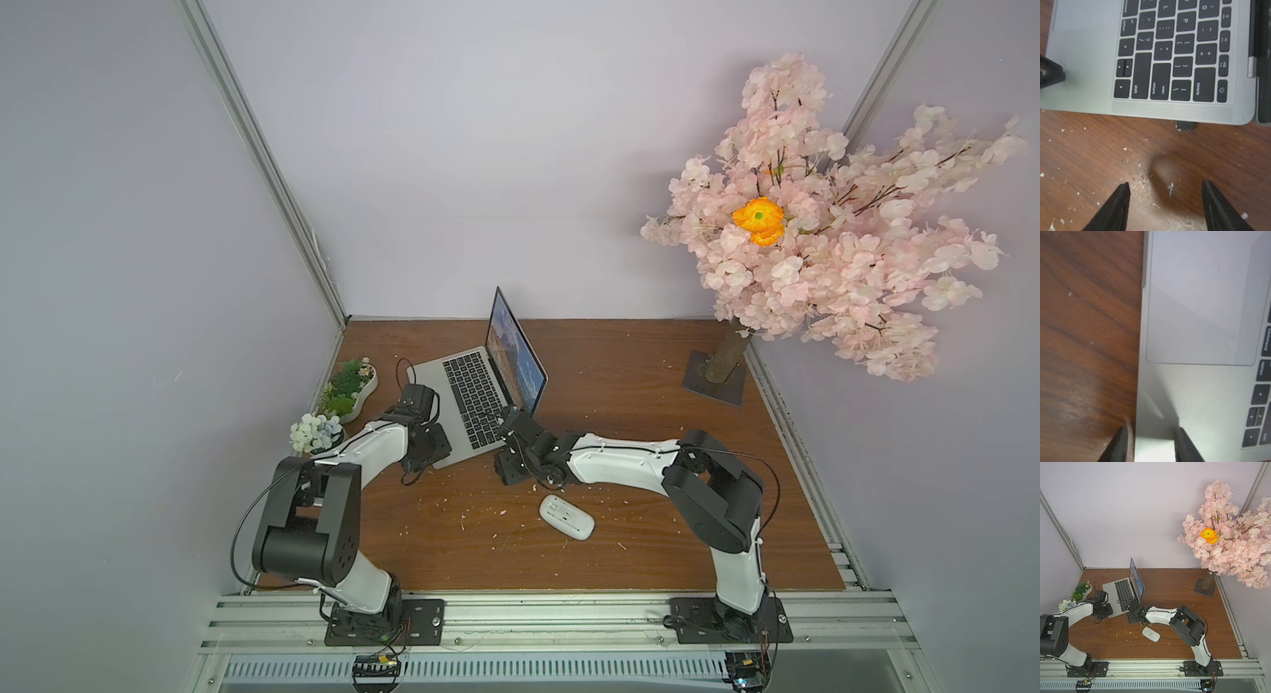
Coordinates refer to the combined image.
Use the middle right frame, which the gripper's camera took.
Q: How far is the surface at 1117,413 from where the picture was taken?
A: Estimated at 9.1 cm.
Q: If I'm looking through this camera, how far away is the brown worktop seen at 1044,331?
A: The depth is 7.7 cm.
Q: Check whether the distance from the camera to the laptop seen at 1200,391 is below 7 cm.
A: No
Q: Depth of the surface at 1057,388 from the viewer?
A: It's 8.1 cm away.
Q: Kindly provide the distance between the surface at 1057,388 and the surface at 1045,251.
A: Close to 7.8 cm.
